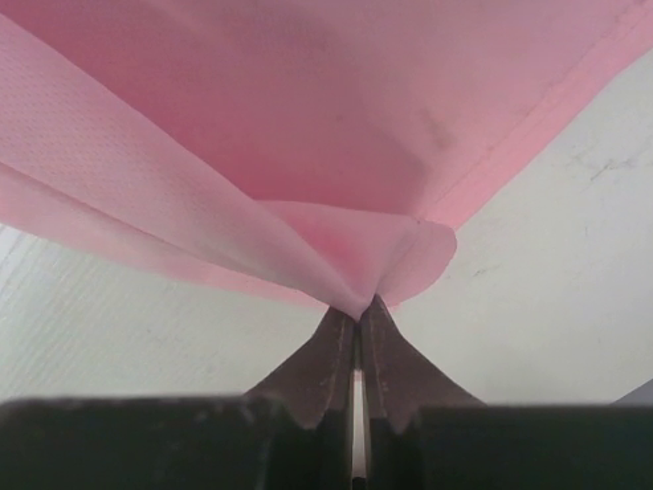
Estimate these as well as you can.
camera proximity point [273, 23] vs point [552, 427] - point [552, 427]
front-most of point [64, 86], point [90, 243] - point [64, 86]
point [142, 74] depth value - 15.2 centimetres
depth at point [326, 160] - 18.0 centimetres
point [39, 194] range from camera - 16.9 centimetres
